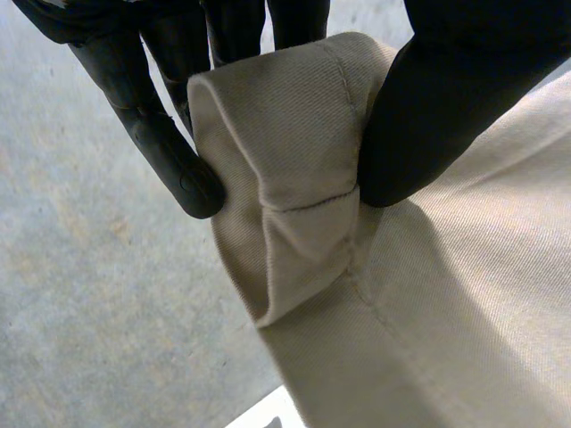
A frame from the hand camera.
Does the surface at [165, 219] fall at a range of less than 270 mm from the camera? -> no
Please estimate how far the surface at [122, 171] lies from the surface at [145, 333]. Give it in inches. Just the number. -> 10.8
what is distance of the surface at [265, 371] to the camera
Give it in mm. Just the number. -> 666
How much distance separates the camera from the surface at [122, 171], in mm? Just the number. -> 583
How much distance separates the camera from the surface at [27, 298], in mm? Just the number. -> 530
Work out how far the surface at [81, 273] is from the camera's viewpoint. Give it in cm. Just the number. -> 55.8
